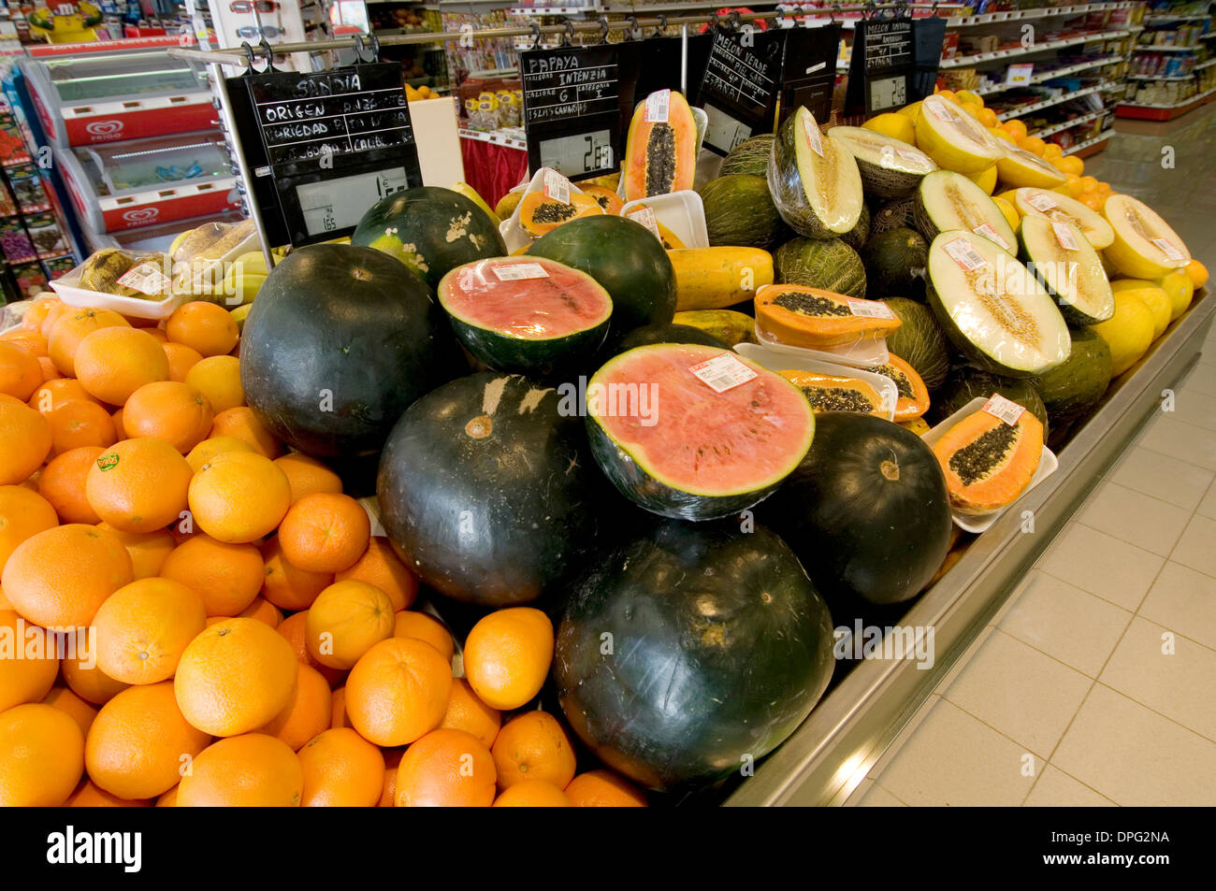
> Give me a length estimate for the orange @ (243, 774). (in cm) Answer in JSON.
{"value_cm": 9.3}
> For a two-finger grasp, how wide is the yellow honeydew melon @ (1142, 239) (cm)? Answer in JSON.
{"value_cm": 13.4}
> will need to grip the whole dark green watermelon @ (692, 652), how wide is it
(in cm) Answer in JSON.
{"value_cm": 23.2}
> Tell me the distance between the camera and the yellow honeydew melon @ (1142, 239). (in cm) Answer in JSON.
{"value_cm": 155.4}
> From the halved papaya @ (817, 316), how far is the whole dark green watermelon @ (692, 652) (cm)? Answer in JSON.
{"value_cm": 57.3}
> Compute the norm of the vector from the orange @ (243, 774) to the green melon skin @ (821, 266). (in cm) Answer in JSON.
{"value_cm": 100.3}
